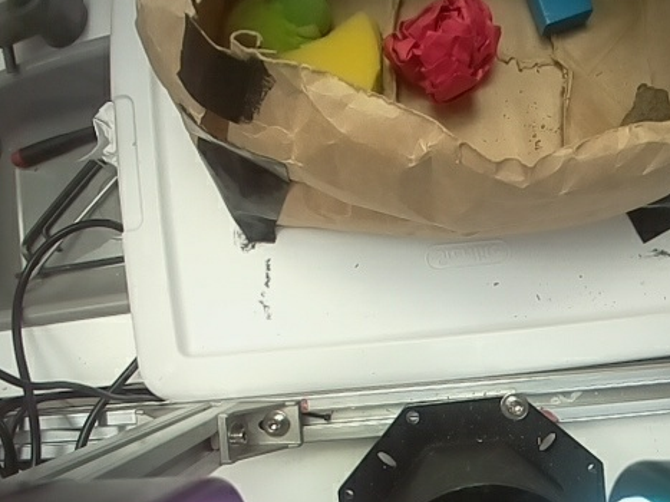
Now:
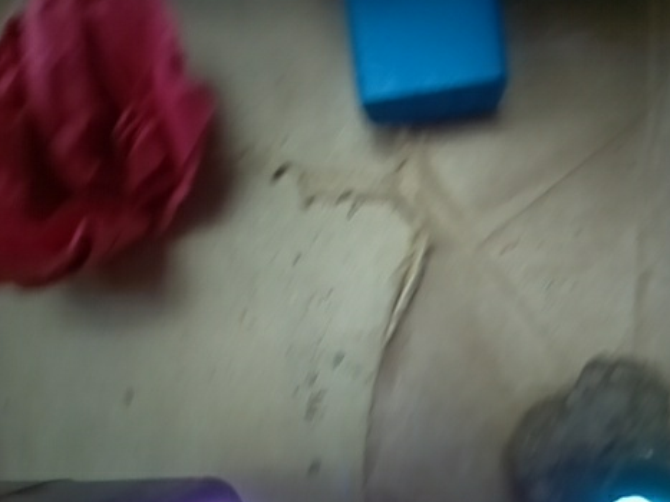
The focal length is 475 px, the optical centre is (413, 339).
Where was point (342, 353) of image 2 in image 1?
[544, 124]
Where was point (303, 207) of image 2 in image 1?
[519, 72]
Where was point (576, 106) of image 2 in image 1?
[615, 17]
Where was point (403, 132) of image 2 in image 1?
[553, 37]
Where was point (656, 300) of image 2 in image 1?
[659, 81]
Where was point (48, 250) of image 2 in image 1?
[469, 80]
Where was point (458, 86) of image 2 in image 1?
[575, 16]
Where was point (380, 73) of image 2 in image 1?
[549, 16]
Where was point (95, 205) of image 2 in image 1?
[475, 68]
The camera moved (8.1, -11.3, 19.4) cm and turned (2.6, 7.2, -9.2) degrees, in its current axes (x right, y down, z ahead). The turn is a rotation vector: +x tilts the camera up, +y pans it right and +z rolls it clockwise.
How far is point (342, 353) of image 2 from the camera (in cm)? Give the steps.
Same point in image 1: (544, 124)
Lens distortion: small
Without the rotation = (544, 124) rotated by (-2.6, -7.2, 9.2) degrees = (509, 173)
Shift in y = 173 - 353 = -180 px
Pixels from centre = 173 - 339 = -166 px
Depth = (focal length × move down - pixels from centre × move ahead) / shift = (475 × (-11.3) - (-166) × 19.4) / (-180) = (-5367.5 - (-3220.4)) / (-180) = -2147.1 / (-180) = 11.9 cm
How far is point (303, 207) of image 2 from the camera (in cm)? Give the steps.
Same point in image 1: (519, 72)
Lens distortion: too large to triangulate
Estimated depth ≈ 11.2 cm
